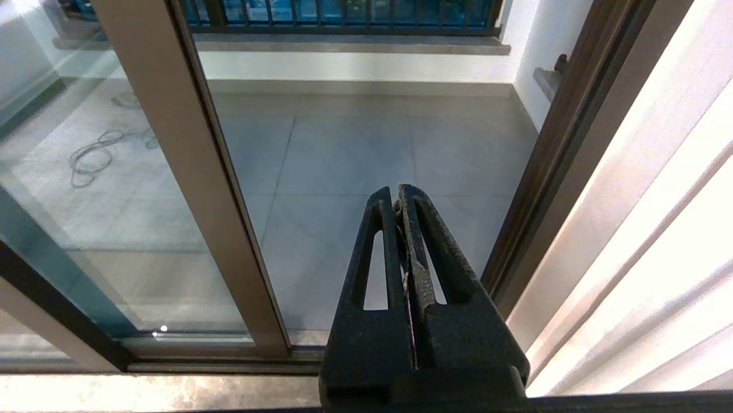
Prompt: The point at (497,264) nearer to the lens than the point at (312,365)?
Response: yes

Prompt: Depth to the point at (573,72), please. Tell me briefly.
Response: About 47.2 centimeters.

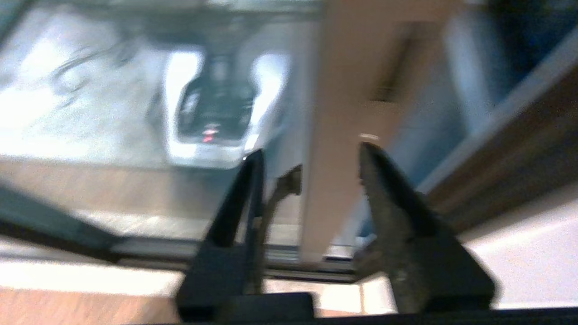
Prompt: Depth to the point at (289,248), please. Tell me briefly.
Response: About 116.1 centimeters.

